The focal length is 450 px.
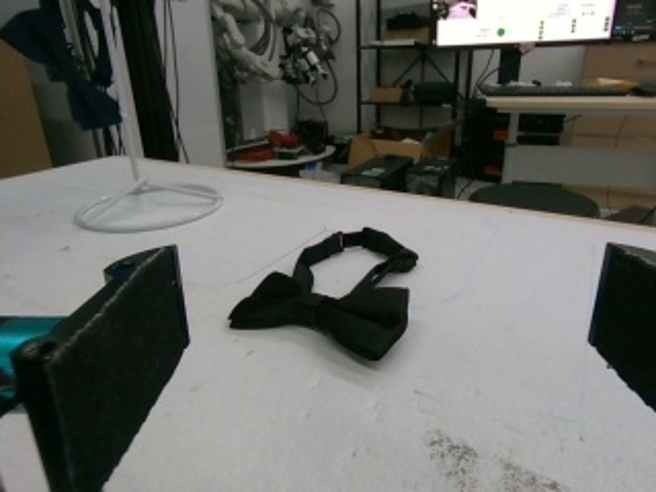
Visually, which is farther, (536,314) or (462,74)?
(462,74)

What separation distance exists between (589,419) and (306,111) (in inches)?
140.95

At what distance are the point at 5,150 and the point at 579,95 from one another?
1985mm

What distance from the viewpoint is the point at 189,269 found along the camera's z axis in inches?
12.48

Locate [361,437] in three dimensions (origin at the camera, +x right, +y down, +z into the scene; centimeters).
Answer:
(1.3, 7.5, 17.3)

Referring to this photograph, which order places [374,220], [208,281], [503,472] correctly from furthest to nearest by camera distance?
[374,220]
[208,281]
[503,472]

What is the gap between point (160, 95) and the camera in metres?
1.38

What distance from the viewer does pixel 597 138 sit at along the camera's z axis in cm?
217.4

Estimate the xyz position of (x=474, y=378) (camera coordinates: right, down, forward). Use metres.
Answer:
(0.067, 0.060, 0.201)

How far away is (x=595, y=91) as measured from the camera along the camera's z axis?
1337mm

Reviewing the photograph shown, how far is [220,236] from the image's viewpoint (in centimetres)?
37.3

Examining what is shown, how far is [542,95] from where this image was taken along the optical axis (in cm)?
136.7

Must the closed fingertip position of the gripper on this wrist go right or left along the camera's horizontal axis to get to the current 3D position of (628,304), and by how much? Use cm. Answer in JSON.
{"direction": "right", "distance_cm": 3.9}

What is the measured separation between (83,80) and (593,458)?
48.7cm

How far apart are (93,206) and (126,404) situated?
1.459 ft

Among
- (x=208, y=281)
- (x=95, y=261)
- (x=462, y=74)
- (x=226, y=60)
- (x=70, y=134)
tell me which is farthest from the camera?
(x=462, y=74)

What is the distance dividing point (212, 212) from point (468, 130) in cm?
258.6

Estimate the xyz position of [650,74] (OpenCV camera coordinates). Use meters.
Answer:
(1.453, -0.771, 1.948)

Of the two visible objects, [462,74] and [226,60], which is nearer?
[226,60]

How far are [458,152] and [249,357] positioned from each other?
2814 millimetres

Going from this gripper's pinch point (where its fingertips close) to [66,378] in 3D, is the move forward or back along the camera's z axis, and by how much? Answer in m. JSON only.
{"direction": "back", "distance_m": 0.055}

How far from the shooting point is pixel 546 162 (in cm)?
171.4

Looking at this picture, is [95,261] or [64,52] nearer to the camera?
[95,261]

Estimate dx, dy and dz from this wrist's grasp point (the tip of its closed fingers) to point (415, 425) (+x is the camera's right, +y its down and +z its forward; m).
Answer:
(0.023, 0.065, 0.065)

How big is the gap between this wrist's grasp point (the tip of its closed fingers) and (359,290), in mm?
154

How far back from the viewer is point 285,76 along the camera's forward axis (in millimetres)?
2916

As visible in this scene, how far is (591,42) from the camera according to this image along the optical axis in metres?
1.47
